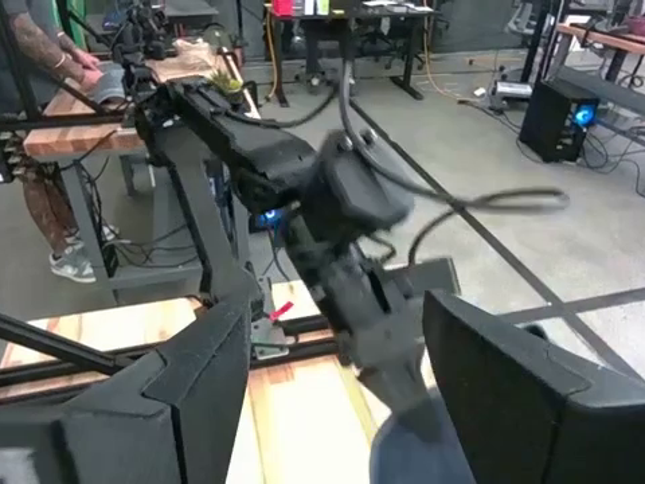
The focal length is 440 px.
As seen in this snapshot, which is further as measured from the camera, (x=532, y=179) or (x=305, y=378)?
(x=532, y=179)

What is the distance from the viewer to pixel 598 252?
244.3 cm

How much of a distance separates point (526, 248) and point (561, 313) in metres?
0.502

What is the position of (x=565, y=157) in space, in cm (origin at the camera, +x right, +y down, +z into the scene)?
(183.3, -63.6, 335.3)

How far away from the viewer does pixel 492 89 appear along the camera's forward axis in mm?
4340

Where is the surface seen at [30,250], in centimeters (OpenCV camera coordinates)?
(-150.6, 4.5, 217.1)

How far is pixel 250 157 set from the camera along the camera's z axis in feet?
1.181

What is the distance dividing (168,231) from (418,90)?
11.645 feet

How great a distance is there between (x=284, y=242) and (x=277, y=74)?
4321 millimetres

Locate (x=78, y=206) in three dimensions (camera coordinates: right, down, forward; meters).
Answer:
(-0.873, -0.128, 1.518)

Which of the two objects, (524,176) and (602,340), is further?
(524,176)

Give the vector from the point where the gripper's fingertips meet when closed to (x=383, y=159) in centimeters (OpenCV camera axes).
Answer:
(3.7, -7.6, 19.8)

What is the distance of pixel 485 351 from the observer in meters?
0.082

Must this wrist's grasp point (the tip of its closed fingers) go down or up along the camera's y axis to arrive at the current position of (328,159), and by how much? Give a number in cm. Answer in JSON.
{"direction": "up", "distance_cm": 7.5}

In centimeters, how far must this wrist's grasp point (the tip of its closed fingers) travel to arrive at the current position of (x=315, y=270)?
23.5

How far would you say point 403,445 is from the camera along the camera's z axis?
1.098 feet

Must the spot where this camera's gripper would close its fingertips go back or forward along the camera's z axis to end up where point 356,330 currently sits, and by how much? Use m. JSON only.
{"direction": "forward", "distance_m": 0.218}

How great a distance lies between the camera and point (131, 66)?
53.54 inches

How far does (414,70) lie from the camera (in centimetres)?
524.1

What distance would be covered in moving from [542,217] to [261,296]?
248.7 centimetres

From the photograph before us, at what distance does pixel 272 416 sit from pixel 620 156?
12.332 feet

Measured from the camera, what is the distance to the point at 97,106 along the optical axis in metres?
1.460

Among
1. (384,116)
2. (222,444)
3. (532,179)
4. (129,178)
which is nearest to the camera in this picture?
(222,444)

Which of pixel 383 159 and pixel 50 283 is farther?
pixel 50 283

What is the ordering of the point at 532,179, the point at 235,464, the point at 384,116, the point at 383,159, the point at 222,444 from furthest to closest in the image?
1. the point at 384,116
2. the point at 532,179
3. the point at 235,464
4. the point at 383,159
5. the point at 222,444

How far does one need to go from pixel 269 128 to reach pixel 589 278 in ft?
7.624

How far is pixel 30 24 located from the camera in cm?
131.1
